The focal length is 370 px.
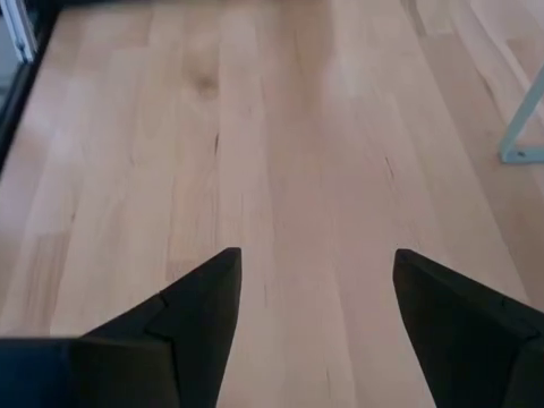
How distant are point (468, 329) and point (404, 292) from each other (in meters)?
0.028

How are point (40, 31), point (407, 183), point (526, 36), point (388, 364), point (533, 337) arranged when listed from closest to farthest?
point (533, 337) < point (388, 364) < point (407, 183) < point (526, 36) < point (40, 31)

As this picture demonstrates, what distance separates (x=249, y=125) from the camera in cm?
38.6

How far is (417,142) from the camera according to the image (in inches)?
13.75

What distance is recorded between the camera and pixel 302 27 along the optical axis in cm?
45.6

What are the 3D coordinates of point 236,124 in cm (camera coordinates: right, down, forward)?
(-3.7, -8.4, 38.9)

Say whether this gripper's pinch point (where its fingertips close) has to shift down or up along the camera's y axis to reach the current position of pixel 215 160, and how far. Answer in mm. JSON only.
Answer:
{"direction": "up", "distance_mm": 61}

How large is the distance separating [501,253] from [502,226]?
0.025 m

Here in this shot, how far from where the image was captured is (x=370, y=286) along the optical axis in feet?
0.942

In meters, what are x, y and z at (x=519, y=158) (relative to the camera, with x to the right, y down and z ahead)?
(0.227, -0.042, 0.325)

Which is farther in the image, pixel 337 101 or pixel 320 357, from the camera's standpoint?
pixel 337 101

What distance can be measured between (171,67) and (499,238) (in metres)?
0.395

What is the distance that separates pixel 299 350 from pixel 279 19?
398mm

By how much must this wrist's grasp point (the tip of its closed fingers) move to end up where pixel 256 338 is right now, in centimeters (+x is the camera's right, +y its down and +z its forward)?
(-2.6, 8.4, 17.0)

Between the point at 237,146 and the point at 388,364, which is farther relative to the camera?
the point at 237,146

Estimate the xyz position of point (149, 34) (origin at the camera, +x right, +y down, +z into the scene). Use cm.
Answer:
(-16.1, -22.3, 48.6)

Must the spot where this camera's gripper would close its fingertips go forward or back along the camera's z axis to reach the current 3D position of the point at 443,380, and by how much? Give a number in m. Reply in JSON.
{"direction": "back", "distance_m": 0.030}

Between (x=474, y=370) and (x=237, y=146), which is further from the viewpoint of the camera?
(x=237, y=146)

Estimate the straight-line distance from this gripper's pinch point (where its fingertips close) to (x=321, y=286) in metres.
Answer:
0.191

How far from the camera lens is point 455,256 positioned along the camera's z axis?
290mm

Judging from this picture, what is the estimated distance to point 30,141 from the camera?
0.415m

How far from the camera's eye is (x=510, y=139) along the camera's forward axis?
0.310 meters

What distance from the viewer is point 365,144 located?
35.6 cm

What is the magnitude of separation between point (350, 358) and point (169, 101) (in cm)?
32.5

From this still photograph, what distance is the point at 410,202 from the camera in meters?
0.319

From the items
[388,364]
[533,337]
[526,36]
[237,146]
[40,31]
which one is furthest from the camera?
[40,31]

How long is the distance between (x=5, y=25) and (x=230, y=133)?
413mm
